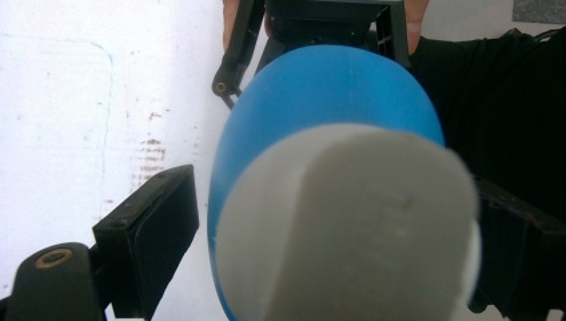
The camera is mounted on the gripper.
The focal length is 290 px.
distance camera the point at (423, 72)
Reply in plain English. Somewhere near 0.458 m.
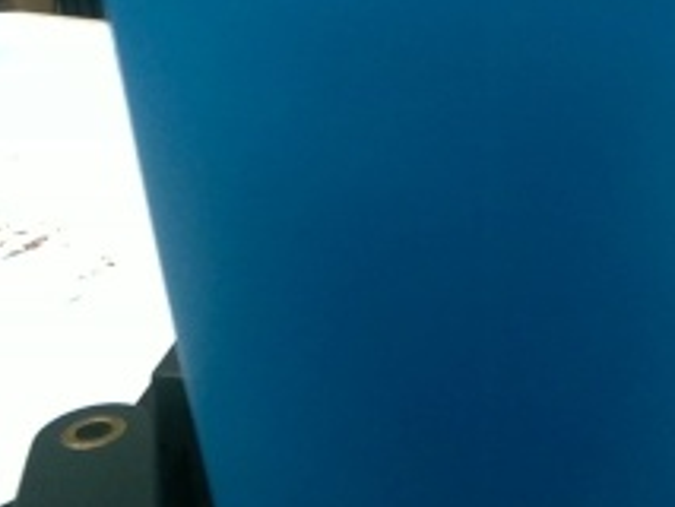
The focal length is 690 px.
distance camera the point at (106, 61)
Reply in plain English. Somewhere near 0.490 m.
